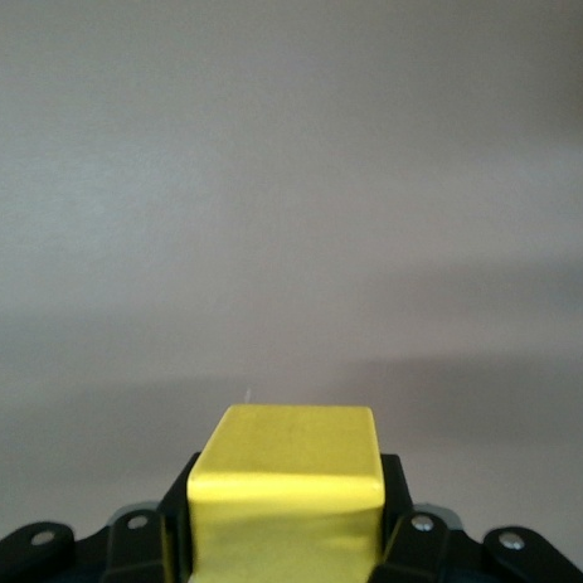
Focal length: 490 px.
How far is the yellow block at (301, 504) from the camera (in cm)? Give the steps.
Physical span: about 4.9 cm
Opposite edges: (190, 504), (382, 504)
Apparent span = 382 - 190 = 192 px
Distance from the camera = focal length * physical span / apparent span = 490 * 4.9 / 192 = 12.5 cm
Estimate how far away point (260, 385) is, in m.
0.300
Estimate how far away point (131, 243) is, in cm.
28.8
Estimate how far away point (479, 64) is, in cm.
26.8
